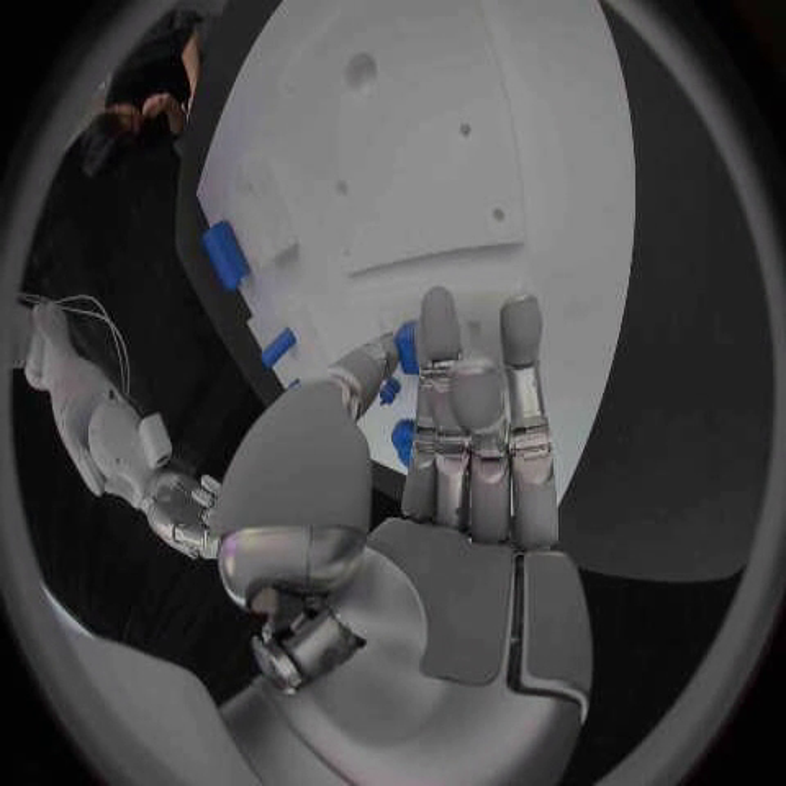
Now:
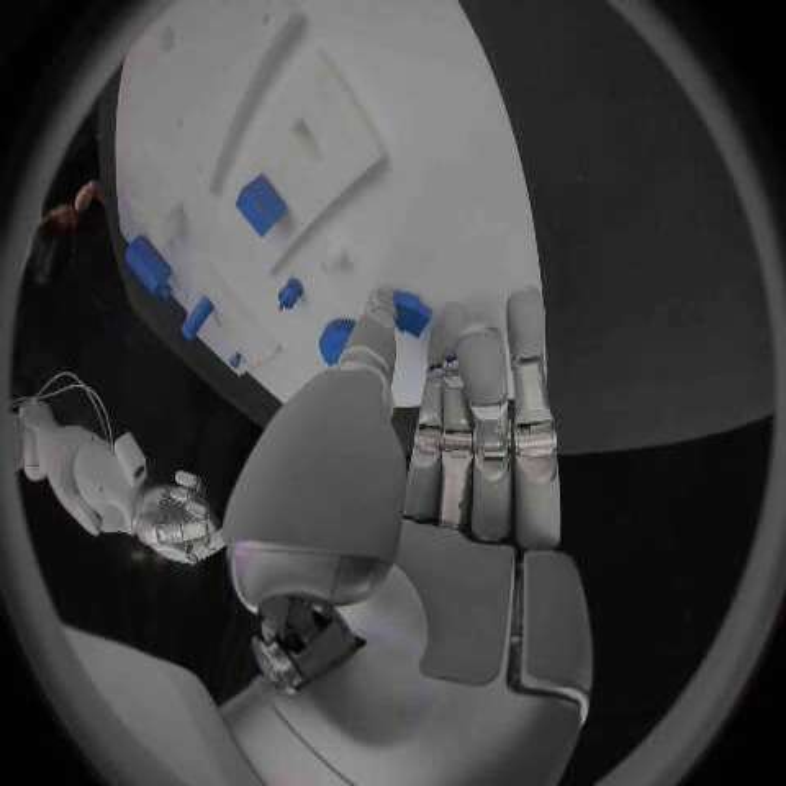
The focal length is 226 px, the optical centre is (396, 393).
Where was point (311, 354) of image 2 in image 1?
[376, 427]
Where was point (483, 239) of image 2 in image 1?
[556, 446]
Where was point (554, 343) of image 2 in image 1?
[569, 502]
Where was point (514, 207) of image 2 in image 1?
[584, 440]
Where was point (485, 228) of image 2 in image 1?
[560, 442]
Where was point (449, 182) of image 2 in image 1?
[555, 412]
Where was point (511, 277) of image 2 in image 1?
[561, 468]
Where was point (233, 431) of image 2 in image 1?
[238, 406]
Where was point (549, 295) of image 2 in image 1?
[578, 480]
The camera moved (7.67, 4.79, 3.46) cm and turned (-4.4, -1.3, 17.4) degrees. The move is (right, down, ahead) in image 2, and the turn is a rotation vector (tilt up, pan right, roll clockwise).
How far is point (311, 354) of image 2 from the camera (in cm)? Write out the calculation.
Match in image 1: (376, 427)
Lens distortion: small
Without the rotation = (376, 427) rotated by (4.4, 1.3, -17.4) degrees = (390, 413)
Disparity in x = 390 - 311 = 79 px
Pixels from centre = 390 - 396 = -6 px
Depth = (focal length × move right - pixels from centre × move ahead) / disparity = (226 × 7.67 - (-6) × 3.46) / 79 = (1733.42 - (-20.76)) / 79 = 1754.18 / 79 = 22.2 cm
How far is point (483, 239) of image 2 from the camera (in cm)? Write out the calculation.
Match in image 1: (556, 446)
Lens distortion: too large to triangulate
Estimated depth ≈ 10.2 cm
